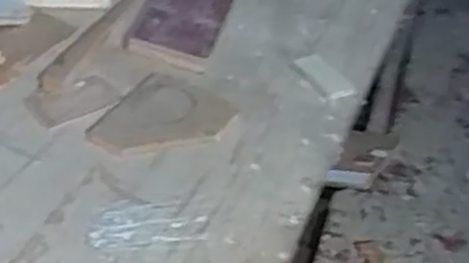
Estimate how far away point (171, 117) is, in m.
0.764
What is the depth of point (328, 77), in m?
0.863
